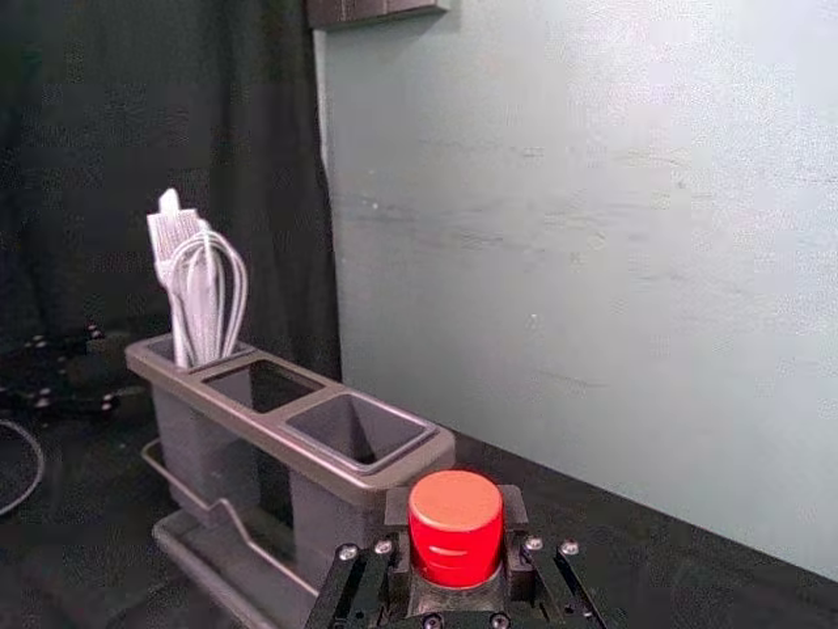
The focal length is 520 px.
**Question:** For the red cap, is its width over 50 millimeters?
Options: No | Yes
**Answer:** No

